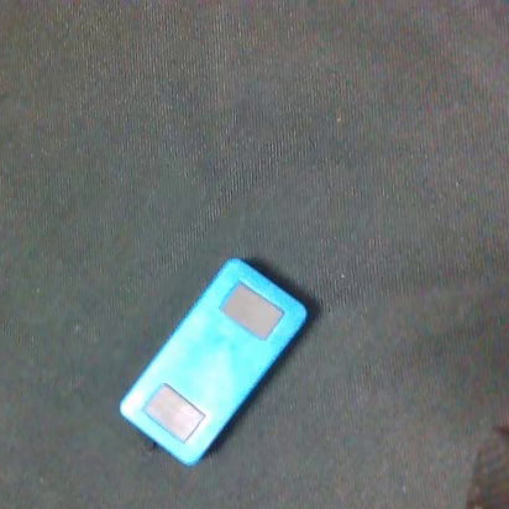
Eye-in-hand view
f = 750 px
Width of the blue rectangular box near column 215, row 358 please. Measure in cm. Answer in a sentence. In reality, the blue rectangular box near column 215, row 358 is 5.5 cm wide.
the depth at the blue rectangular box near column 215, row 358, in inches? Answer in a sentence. The distance from the camera to the blue rectangular box near column 215, row 358 is 16.3 in.
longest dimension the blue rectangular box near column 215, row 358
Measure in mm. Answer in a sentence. The longest side of the blue rectangular box near column 215, row 358 is approximately 112 mm.
